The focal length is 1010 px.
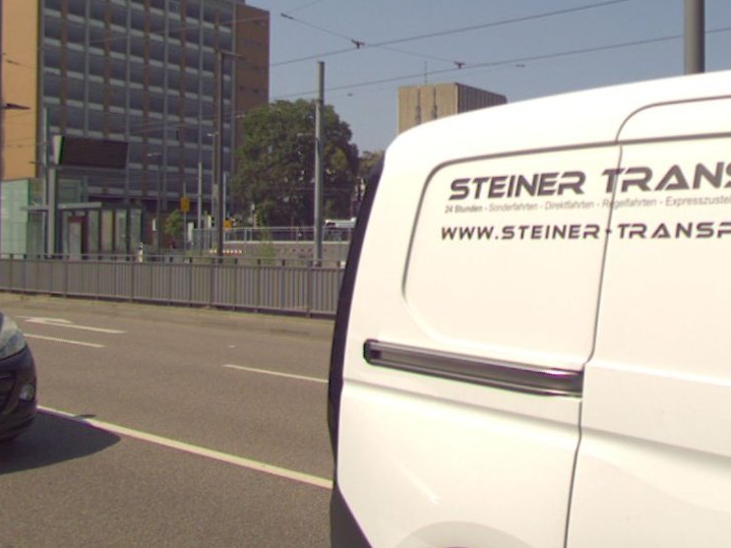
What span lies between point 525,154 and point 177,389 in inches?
325

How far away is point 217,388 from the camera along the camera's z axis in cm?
1032

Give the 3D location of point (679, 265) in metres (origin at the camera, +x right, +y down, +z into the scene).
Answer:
(0.60, -0.01, 1.89)

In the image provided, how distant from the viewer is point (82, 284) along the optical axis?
73.9 feet

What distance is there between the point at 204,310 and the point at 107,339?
305 cm

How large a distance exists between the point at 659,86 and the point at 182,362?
11.1 m

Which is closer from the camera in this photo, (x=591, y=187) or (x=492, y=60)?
(x=591, y=187)

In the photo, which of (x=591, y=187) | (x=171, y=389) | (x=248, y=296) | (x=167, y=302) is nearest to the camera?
(x=591, y=187)

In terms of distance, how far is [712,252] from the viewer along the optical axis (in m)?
1.83

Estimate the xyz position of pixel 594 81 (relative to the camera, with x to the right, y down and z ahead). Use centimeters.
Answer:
(55, -45, 236)

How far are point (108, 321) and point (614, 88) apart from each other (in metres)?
19.0

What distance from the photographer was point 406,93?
2591 mm

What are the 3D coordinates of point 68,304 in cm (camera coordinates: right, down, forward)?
(-629, 61, 2274)

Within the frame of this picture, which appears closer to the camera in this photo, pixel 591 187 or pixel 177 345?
pixel 591 187

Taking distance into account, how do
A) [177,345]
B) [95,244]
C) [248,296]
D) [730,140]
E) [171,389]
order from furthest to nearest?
[95,244] > [248,296] > [177,345] > [171,389] > [730,140]

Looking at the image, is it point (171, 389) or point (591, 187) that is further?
point (171, 389)

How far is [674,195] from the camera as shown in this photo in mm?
1991

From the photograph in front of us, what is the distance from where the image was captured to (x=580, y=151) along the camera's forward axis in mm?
2246

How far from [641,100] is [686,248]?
0.41 meters

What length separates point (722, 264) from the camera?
1.81 meters

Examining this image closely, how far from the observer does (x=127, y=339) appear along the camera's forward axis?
16.2m

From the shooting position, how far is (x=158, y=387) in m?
10.2

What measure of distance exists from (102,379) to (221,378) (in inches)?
47.2
